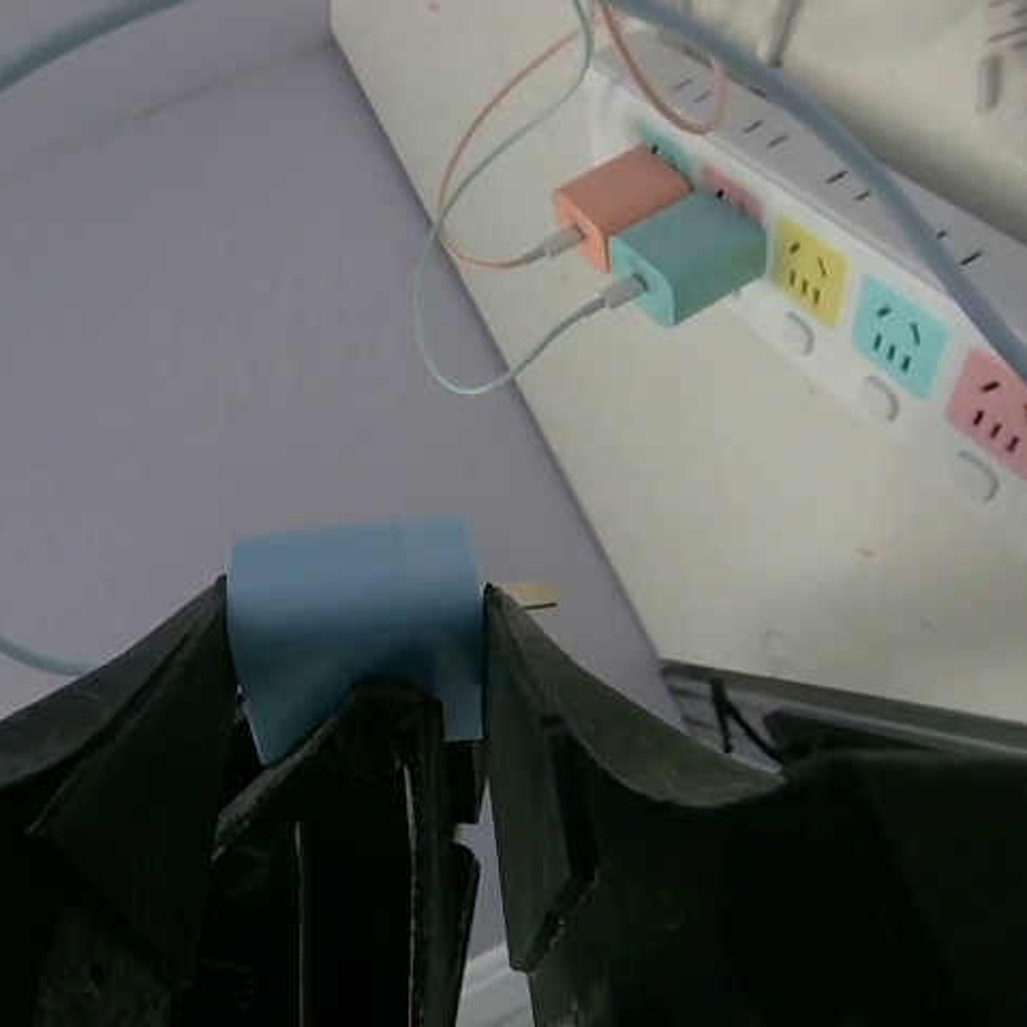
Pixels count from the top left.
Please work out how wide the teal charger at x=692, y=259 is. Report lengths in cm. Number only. 4.5
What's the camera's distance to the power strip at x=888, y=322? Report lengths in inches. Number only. 10.7
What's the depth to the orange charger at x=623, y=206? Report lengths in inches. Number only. 13.3
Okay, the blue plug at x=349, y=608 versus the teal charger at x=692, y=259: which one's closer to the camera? blue plug
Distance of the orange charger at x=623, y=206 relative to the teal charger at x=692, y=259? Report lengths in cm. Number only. 4.4
